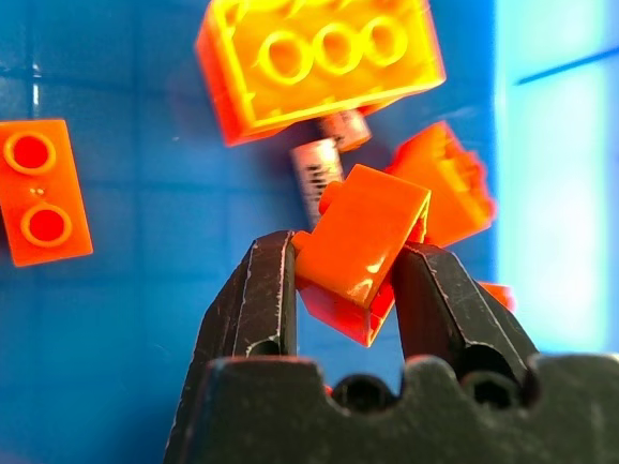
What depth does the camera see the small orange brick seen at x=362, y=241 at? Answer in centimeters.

10.3

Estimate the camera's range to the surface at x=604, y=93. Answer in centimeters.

15.3

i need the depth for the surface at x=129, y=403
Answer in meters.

0.120

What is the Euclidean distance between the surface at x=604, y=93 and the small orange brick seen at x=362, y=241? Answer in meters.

0.119

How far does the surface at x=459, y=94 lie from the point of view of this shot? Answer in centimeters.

17.9

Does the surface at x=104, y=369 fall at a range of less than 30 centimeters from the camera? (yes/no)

Yes.

